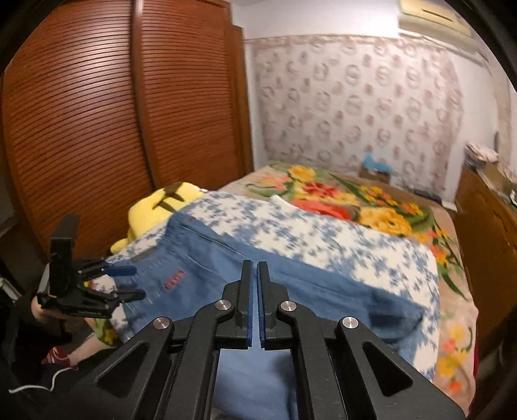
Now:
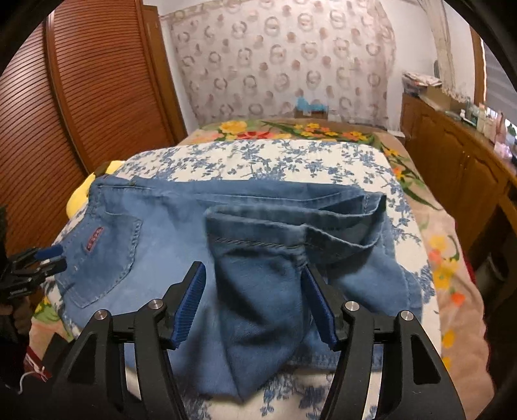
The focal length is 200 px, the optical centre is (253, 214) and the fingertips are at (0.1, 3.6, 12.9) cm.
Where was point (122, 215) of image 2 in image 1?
[210, 272]
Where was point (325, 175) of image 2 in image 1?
[386, 277]
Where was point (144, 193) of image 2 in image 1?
[235, 258]
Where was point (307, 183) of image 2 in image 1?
[373, 288]
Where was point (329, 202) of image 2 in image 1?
[384, 310]
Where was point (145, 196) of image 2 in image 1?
[237, 261]
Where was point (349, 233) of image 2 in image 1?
[390, 337]
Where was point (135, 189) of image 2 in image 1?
[225, 248]
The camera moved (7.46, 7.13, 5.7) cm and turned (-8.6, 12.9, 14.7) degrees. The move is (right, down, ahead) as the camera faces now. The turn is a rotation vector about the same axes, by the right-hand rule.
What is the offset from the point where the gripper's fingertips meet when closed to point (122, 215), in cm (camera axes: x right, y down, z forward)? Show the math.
In image 1: (210, 272)
Lens distortion: too large to triangulate
Estimated depth ≈ 24.8 cm
Right of the camera ≈ -19.3 cm
Down from the camera ≈ 0.2 cm
Offset = (right, down, depth) - fingertips = (-19.3, 0.2, 24.8) - (0.1, 3.6, 12.9) = (-19.4, -3.4, 11.9) cm
Between the fingers? no
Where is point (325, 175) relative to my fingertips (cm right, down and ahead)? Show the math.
In image 1: (386, 277)
Lens distortion: too large to triangulate
Estimated depth ≈ 29.5 cm
Right of the camera ≈ 11.4 cm
Down from the camera ≈ -6.0 cm
Offset = (right, down, depth) - fingertips = (11.4, -6.0, 29.5) - (0.1, 3.6, 12.9) = (11.3, -9.6, 16.6) cm
Between the fingers? no
